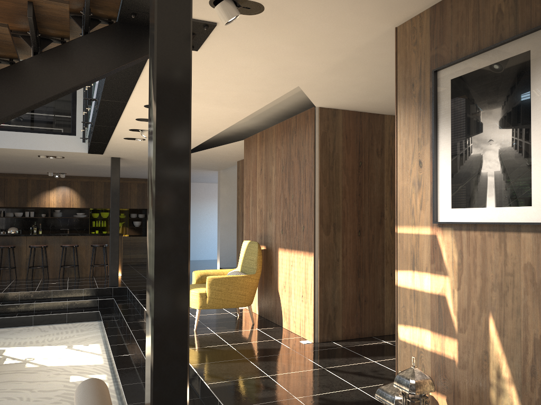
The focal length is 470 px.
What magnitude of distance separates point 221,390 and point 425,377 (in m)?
1.88

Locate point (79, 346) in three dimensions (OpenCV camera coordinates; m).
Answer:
(-2.91, 2.10, 7.14)

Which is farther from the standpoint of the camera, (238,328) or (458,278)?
(238,328)

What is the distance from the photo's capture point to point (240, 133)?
876 cm

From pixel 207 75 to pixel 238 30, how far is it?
1073mm

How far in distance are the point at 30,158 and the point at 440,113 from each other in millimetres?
9558

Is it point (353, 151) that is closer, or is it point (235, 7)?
point (235, 7)

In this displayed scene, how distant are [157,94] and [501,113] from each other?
5.53 ft

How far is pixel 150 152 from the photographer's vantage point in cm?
225

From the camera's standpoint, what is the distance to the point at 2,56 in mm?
2812

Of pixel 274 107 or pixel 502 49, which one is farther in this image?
pixel 274 107

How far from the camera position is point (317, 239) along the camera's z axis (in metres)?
5.35

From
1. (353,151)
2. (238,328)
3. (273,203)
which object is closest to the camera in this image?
(353,151)

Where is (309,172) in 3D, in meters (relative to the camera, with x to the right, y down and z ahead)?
(0.45, -0.43, 5.44)

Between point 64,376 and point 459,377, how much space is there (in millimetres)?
4898

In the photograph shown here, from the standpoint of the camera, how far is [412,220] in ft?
9.74

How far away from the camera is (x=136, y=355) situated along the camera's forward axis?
6.01 metres

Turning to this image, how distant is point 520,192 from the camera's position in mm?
2230

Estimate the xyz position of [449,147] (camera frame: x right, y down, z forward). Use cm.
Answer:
(102, -35, 265)

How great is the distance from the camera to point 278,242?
6.22 metres

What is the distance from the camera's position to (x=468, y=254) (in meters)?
2.55

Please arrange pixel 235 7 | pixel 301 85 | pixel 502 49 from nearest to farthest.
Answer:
pixel 502 49, pixel 235 7, pixel 301 85

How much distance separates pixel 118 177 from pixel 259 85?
20.0 ft
